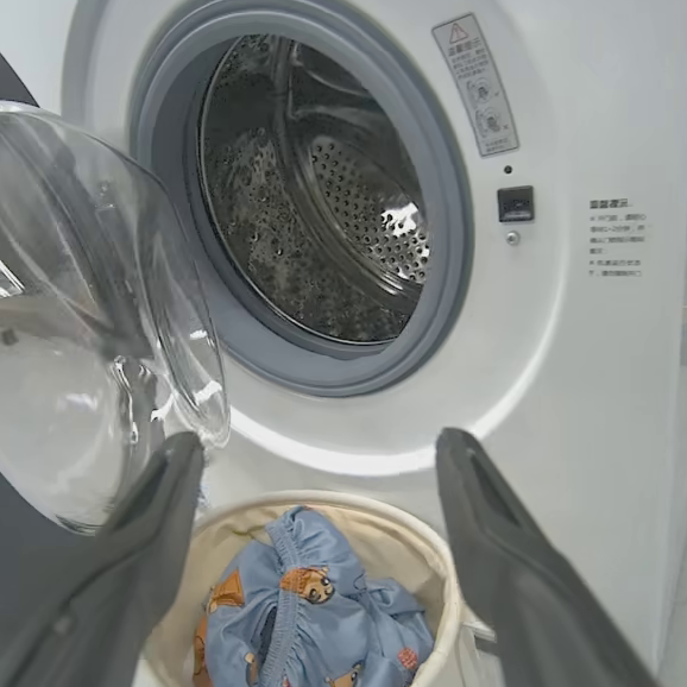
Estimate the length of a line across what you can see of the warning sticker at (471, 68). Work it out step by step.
Physical size ≈ 8.5 cm
Endpoints: (452, 20), (505, 153)
Size in the image = √((505 − 452)² + (153 − 20)²) = 143 px
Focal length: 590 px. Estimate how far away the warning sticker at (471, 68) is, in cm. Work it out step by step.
Depth = focal length × physical size ÷ size in the image = 590 × 8.5 ÷ 143 = 35.1 cm
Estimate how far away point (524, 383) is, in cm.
43.0
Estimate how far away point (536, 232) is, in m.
0.384
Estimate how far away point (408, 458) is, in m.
0.547
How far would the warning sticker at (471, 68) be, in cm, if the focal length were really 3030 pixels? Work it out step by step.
Depth = focal length × physical size ÷ size in the image = 3030 × 8.5 ÷ 143 = 180.1 cm
